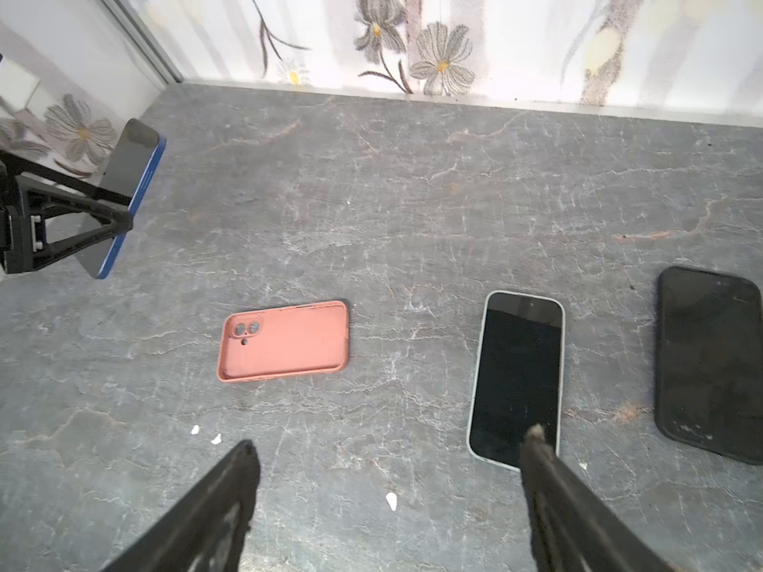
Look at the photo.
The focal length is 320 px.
### If we only count the gripper's forward direction, how far is the phone case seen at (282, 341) from the fingertips? Use cm.
Approx. 23.8 cm.

### Sideways move to line up with the phone case, please. Use cm.
Left: 11.4 cm.

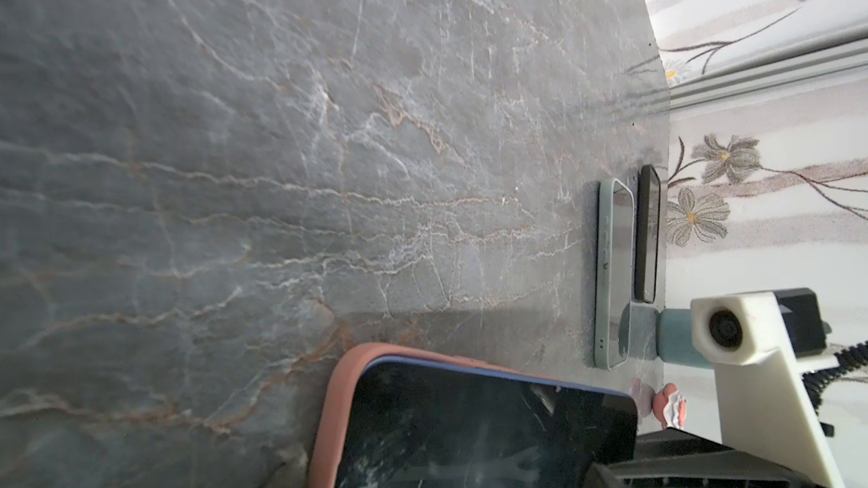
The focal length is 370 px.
### If we only count the gripper's forward direction, how far is the salmon-pink silicone phone case seen at (319, 457) from the fingertips? Use cm.
Approx. 0.5 cm.

### Sideways move to line up with the pale-green cased phone seen at (614, 273), please. Use cm.
Right: 14.7 cm.

